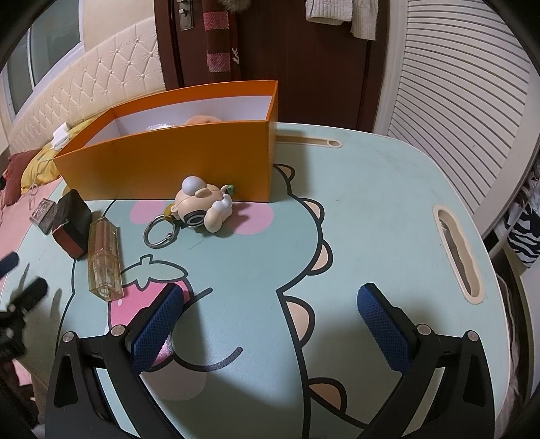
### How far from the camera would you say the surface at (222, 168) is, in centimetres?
13.6

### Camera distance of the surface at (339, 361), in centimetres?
8.8

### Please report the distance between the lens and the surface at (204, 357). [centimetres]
9.0

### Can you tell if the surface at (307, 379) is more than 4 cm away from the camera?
Yes

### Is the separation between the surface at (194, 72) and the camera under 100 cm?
Yes

